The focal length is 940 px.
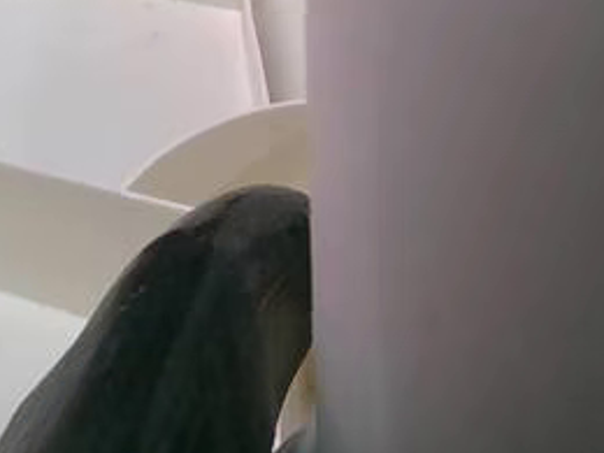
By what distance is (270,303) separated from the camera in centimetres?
7.4

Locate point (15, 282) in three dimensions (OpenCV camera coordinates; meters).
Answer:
(-0.046, 0.009, 0.162)

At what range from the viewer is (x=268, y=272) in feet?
0.24

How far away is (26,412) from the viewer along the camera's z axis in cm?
6.7

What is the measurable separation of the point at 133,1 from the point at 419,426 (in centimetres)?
20.8

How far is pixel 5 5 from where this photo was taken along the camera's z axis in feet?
0.82

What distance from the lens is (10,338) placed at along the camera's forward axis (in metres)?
0.16

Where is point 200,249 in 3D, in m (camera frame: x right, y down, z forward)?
(-0.007, 0.002, 0.073)

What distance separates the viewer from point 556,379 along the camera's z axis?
0.173 ft

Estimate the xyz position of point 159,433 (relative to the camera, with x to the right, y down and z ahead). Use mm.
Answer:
(-8, 12, 61)

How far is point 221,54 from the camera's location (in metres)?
0.23

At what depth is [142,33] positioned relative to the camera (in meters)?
0.24

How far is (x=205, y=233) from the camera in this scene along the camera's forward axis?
0.07m
